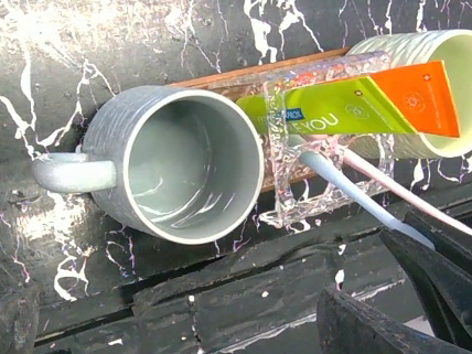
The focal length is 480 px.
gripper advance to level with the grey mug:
20 centimeters
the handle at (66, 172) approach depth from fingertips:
11 centimeters
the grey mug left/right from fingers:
Left: 1 centimeter
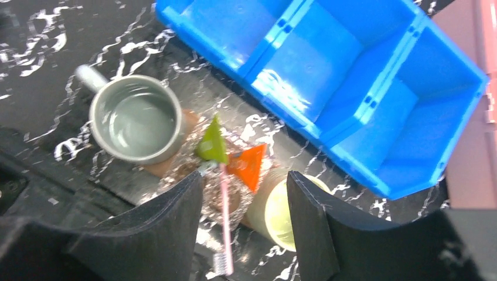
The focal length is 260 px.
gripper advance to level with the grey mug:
16 centimeters
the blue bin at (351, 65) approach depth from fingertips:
32 centimeters
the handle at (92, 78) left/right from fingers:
Left: 15 centimeters
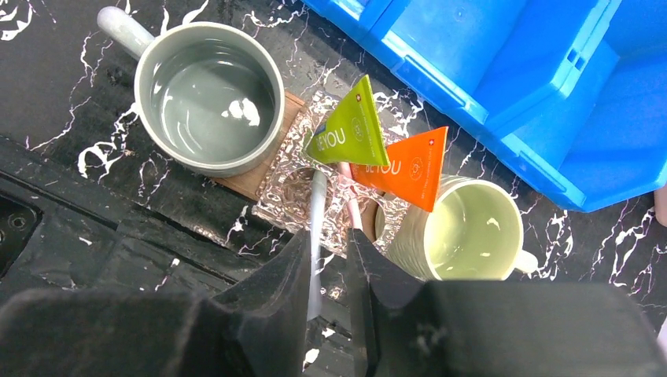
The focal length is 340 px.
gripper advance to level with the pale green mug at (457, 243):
9 centimeters
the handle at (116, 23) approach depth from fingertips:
13 centimeters
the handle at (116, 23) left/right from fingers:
Left: 12 centimeters
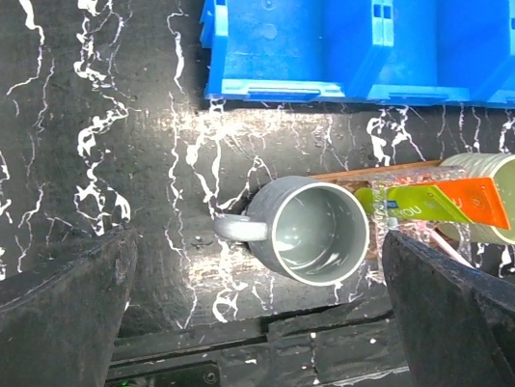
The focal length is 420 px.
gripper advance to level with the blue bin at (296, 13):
37 centimeters
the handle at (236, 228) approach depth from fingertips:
12 centimeters
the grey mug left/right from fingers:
Right: 4 centimeters
